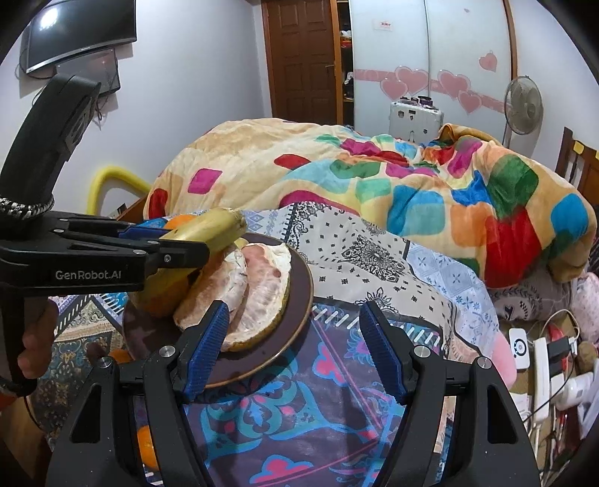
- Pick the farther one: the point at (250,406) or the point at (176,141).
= point at (176,141)
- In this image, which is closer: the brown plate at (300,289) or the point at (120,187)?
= brown plate at (300,289)
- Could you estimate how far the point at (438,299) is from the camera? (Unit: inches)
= 8.4
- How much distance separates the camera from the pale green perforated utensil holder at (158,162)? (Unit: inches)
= Not found
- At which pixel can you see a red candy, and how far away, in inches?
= Not found
